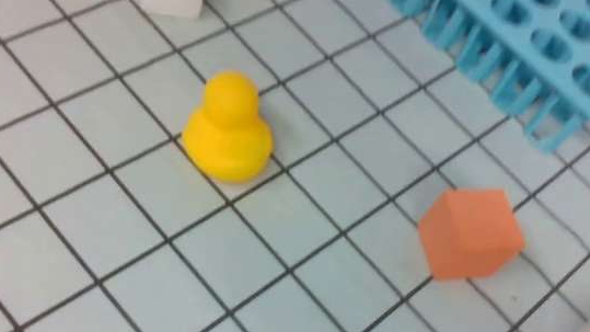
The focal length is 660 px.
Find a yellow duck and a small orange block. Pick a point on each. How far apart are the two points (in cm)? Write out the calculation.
Yellow duck: at (229, 141), depth ≈ 35.0 cm
Small orange block: at (472, 237), depth ≈ 33.6 cm
Difference across the image ≈ 13.4 cm
Depth difference = 35.0 − 33.6 = 1.4 cm
Total distance = √(difference across the image² + depth difference²) = √(13.4² + 1.4²) = 13.5 cm
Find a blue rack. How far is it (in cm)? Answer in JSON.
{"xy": [564, 50], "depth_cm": 41.4}
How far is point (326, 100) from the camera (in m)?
0.41
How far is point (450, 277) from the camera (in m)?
0.36
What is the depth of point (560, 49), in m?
0.42
